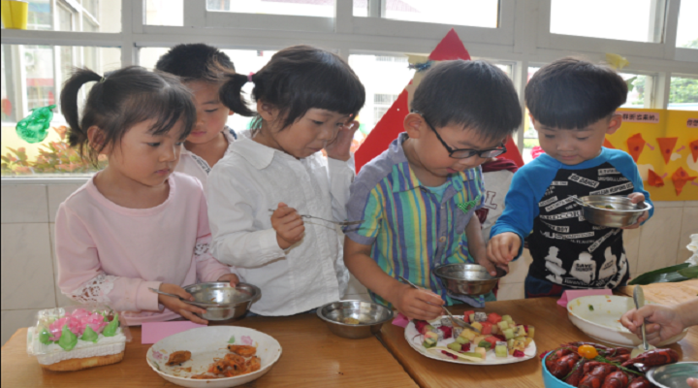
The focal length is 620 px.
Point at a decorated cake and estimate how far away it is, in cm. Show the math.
Location: (77, 339)
Edge pixels: (27, 340), (125, 337)
Apparent size = √((125 − 27)² + (340 − 337)²) = 98 px
Real size ≈ 15.0 cm
Distance from the camera = focal length × real size / apparent size = 620 × 15.0 / 98 = 94.9 cm
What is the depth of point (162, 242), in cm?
124.3
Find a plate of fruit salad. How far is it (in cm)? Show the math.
Location: (473, 342)
Edge pixels: (405, 337), (534, 341)
Apparent size = √((534 − 405)² + (341 − 337)²) = 129 px
Real size ≈ 21.3 cm
Distance from the camera = focal length × real size / apparent size = 620 × 21.3 / 129 = 102.4 cm
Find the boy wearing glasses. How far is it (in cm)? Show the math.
Location: (429, 188)
Edge pixels: (383, 303), (482, 62)
Apparent size = √((482 − 383)² + (303 − 62)²) = 261 px
Real size ≈ 50.9 cm
Distance from the camera = focal length × real size / apparent size = 620 × 50.9 / 261 = 120.9 cm
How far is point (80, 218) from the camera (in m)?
1.16
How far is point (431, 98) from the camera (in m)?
1.14
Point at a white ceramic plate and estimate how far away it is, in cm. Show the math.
Location: (440, 356)
Edge pixels: (405, 339), (534, 356)
Apparent size = √((534 − 405)² + (356 − 339)²) = 130 px
Real size ≈ 21.7 cm
Distance from the camera = focal length × real size / apparent size = 620 × 21.7 / 130 = 103.5 cm
